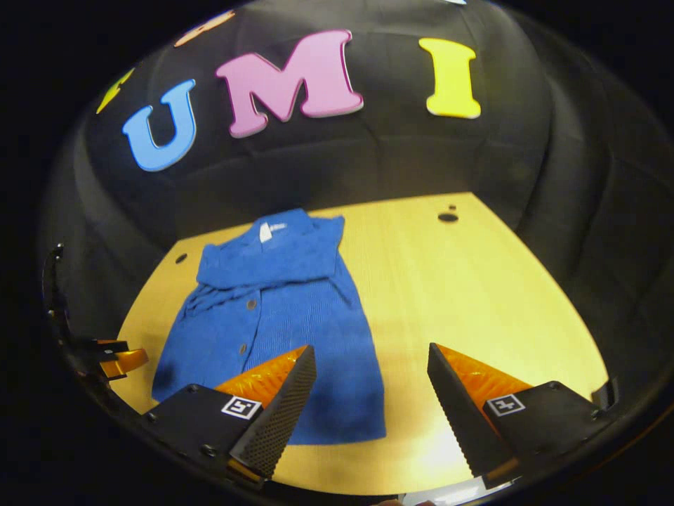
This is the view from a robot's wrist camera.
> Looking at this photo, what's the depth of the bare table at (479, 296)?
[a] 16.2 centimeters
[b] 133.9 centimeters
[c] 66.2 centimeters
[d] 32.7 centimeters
d
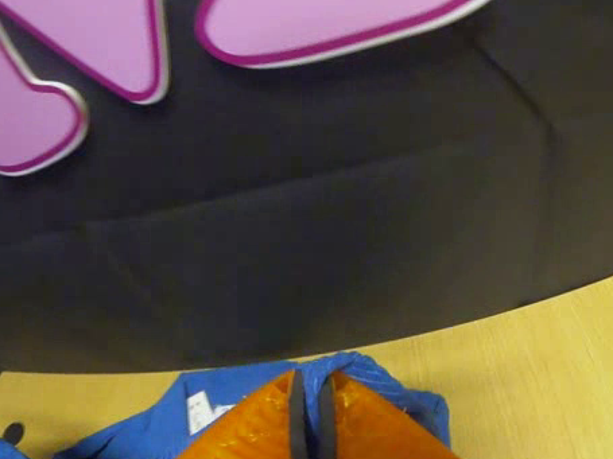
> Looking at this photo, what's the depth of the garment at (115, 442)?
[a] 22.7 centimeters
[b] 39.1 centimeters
b
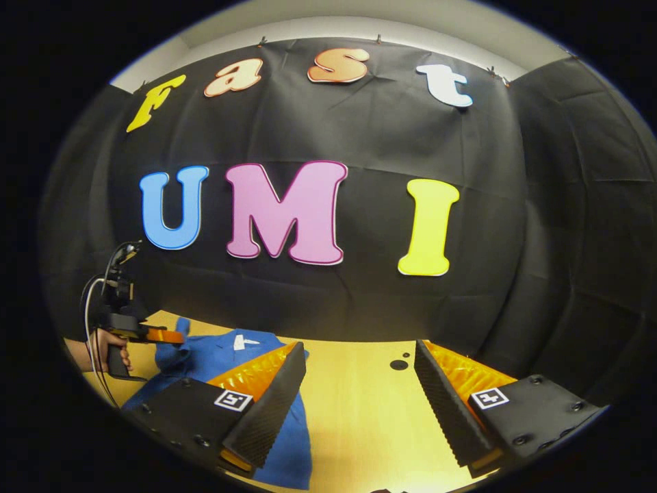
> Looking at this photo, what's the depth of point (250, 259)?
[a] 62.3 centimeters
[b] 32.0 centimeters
a
